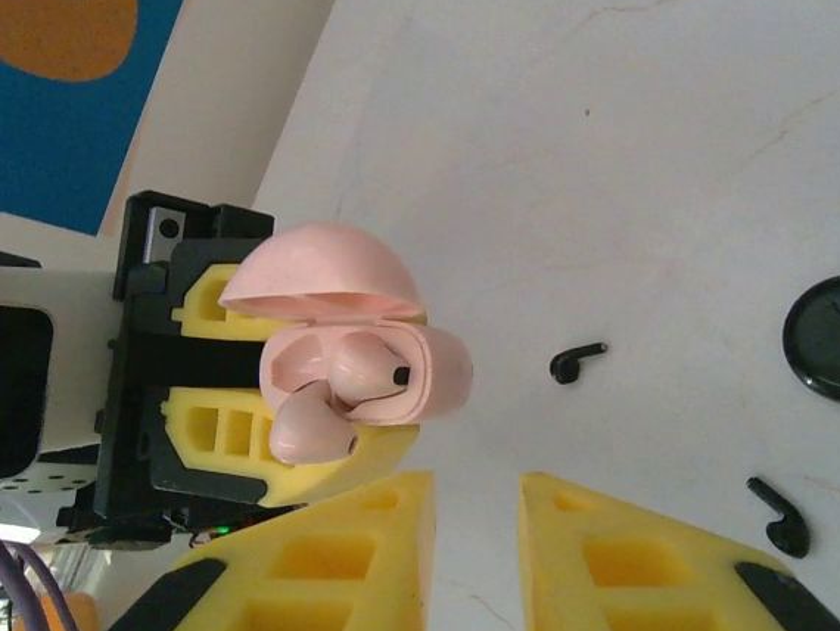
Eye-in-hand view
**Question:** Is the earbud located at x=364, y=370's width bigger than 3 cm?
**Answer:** No.

